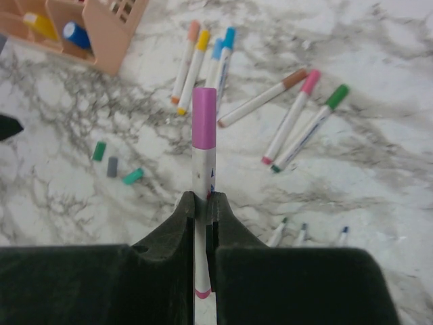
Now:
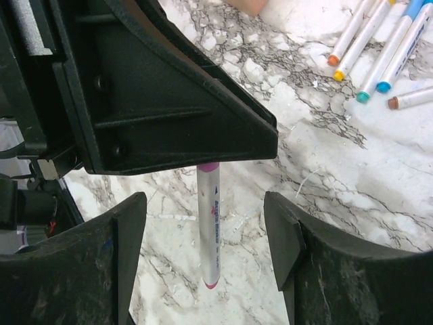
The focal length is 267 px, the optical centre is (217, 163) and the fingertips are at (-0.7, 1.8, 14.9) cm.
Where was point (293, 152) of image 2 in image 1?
[163, 180]
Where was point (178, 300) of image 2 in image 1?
out of view
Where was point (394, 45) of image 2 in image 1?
[209, 80]
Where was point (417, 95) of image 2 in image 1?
[232, 114]
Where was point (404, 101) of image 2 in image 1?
[227, 120]
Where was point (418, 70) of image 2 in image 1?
[232, 94]
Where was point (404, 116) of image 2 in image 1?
[231, 130]
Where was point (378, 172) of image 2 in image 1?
[225, 178]
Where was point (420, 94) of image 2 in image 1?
[234, 112]
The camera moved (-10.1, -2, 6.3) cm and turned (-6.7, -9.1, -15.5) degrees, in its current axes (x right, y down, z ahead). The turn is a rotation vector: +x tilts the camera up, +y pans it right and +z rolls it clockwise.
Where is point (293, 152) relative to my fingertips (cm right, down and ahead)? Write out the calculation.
Same point in image 1: (163, 180)
Lens distortion: small
Corrected for the turn = (163, 180) rotated by (6.7, 9.1, 15.5) degrees = (207, 140)
Disparity in x = 207 - 293 = -86 px
Pixels from centre = 207 - 217 = -10 px
Depth = (focal length × move right - pixels from centre × move ahead) / disparity = (267 × (-10.1) - (-10) × 6.3) / (-86) = (-2696.7 - (-63)) / (-86) = -2633.7 / (-86) = 30.6 cm
Right of the camera = (x - centre x) × depth / focal length = (293 - 217) × 30.6 / 267 = 8.7 cm
Down from the camera = (y - centre y) × depth / focal length = (152 - 163) × 30.6 / 267 = -1.3 cm
From the fingertips = (right, down, depth) - fingertips = (8.7, -1.3, 30.6) - (-0.7, 1.8, 14.9) = (9.4, -3.1, 15.7) cm
Would closing now pinch that exact spot? no
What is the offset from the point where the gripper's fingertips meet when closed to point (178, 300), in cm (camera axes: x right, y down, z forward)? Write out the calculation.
Same point in image 1: out of view, so can't triangulate
Depth by eye ≈ 34.8 cm
Right of the camera ≈ -5.2 cm
Down from the camera ≈ 18.0 cm
From the fingertips = (right, down, depth) - fingertips = (-5.2, 18.0, 34.8) - (-0.7, 1.8, 14.9) = (-4.5, 16.2, 19.9) cm
Would closing now pinch that exact spot? no
